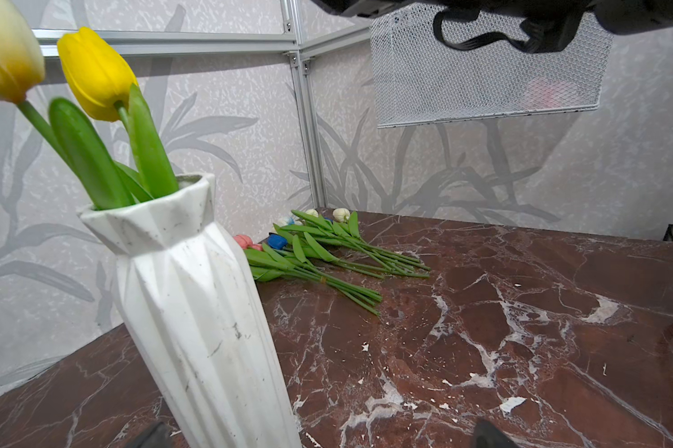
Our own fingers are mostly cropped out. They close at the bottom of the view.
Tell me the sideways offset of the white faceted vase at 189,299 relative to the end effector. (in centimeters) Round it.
7 cm left
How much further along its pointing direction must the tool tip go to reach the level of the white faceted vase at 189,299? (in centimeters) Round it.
About 8 cm
